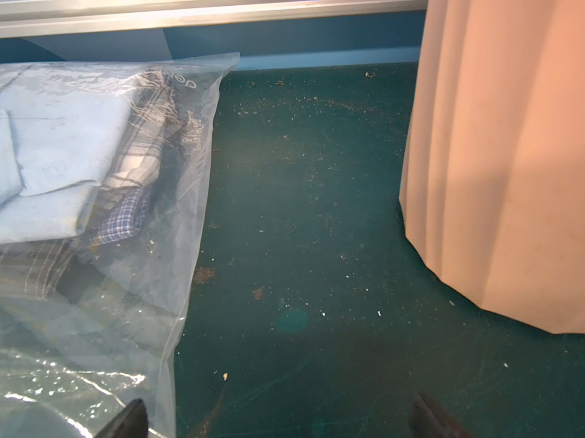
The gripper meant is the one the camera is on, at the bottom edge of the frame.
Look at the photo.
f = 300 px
Aiming the tool tip at the peach flower pot at (550, 160) without moving forward requires 10 cm right and 7 cm up.
The approach depth from the fingertips to the peach flower pot at (550, 160) is about 5 cm.
